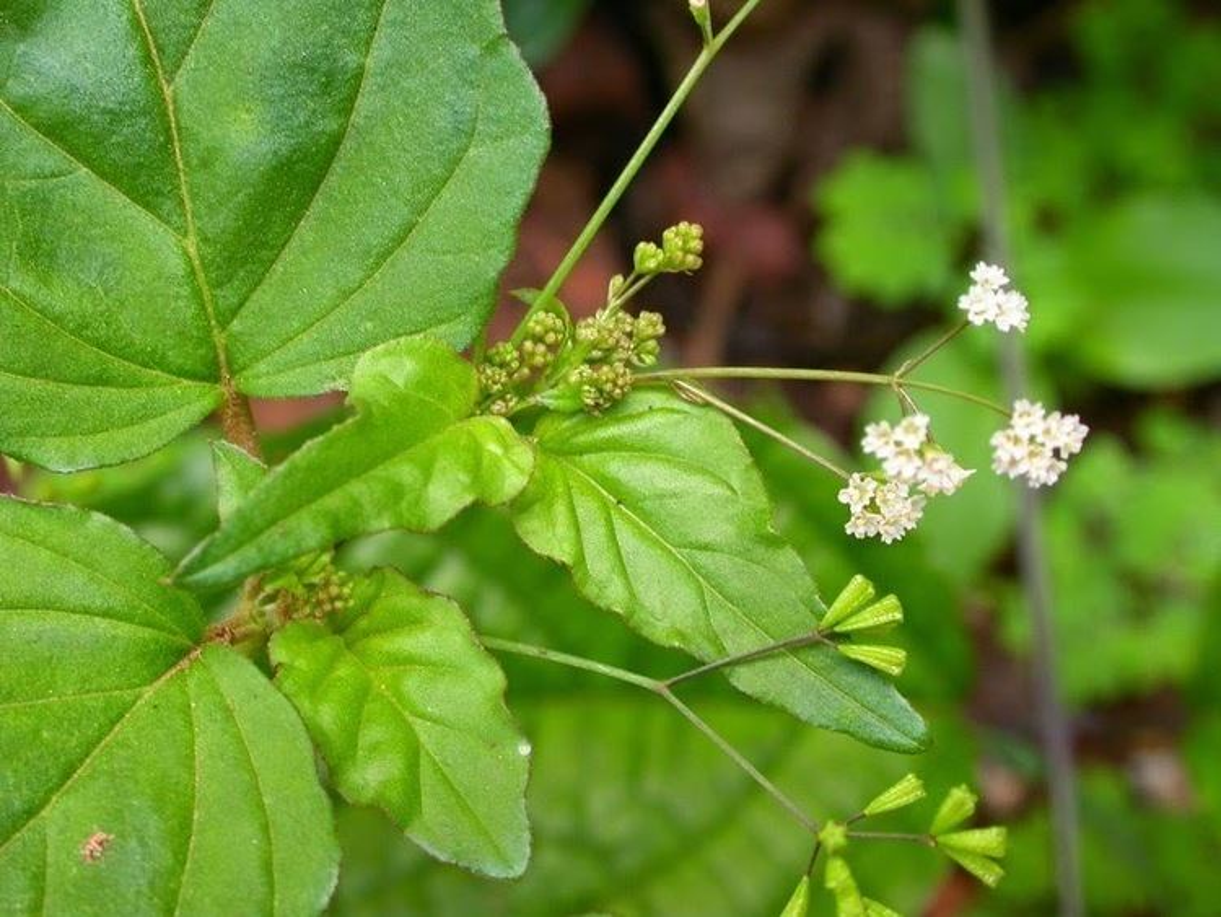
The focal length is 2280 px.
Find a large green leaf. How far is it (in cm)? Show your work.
Position in the image: (695, 554)
Opposite edges: (549, 417), (917, 750)
Size in pixels = sqrt((917 - 549)**2 + (750 - 417)**2) = 496 px
Actual size ~ 2.4 cm
Distance = focal length * actual size / size in pixels = 2280 * 2.4 / 496 = 11.0 cm
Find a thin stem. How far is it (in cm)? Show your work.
Position in the image: (813, 377)
Opposite edges: (640, 373), (1008, 412)
Size in pixels = sqrt((1008 - 640)**2 + (412 - 373)**2) = 370 px
Actual size ~ 1.8 cm
Distance = focal length * actual size / size in pixels = 2280 * 1.8 / 370 = 11.1 cm
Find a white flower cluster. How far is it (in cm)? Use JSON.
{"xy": [899, 481], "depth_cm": 11.4}
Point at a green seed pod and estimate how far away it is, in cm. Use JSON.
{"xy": [873, 616], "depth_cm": 11.3}
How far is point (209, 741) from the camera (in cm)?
11.2
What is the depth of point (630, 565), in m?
0.112
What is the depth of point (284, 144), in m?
0.117
